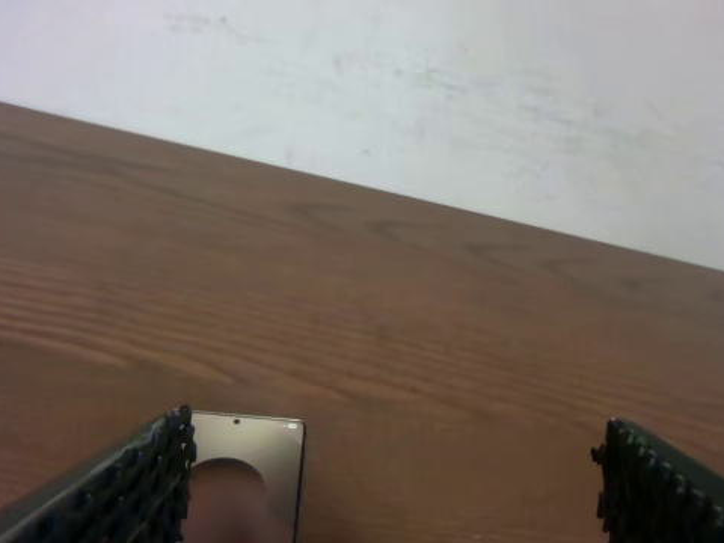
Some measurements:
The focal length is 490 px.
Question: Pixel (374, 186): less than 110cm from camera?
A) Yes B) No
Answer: A

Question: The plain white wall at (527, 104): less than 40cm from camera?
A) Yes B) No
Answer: B

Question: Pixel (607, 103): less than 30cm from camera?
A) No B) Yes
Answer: A

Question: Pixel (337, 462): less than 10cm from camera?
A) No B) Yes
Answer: A

